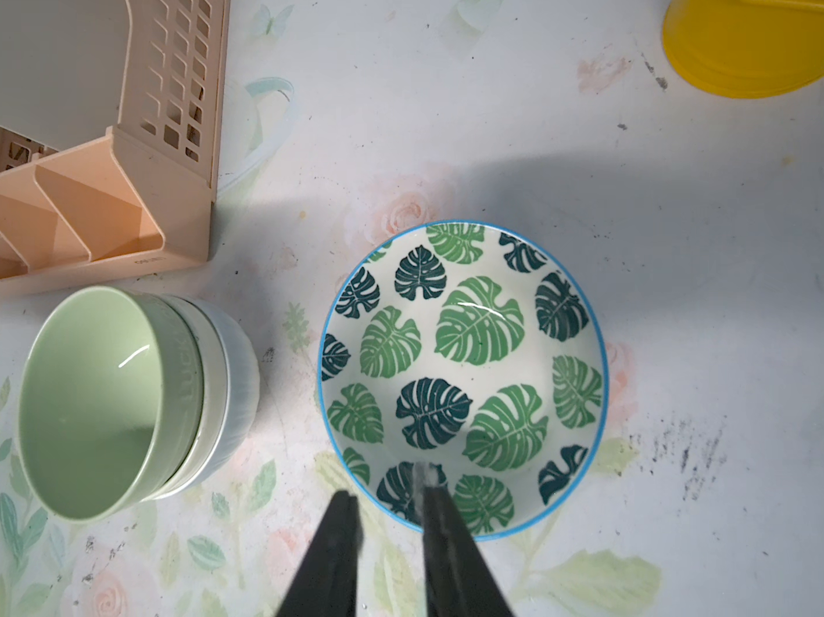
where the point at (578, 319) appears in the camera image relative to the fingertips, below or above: above
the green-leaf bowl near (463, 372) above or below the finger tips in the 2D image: above
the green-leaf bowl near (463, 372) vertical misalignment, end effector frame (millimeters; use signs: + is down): 49
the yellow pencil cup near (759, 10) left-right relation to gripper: right
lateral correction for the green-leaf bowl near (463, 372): right
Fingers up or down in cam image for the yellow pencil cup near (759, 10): up
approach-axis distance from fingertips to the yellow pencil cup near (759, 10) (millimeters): 150
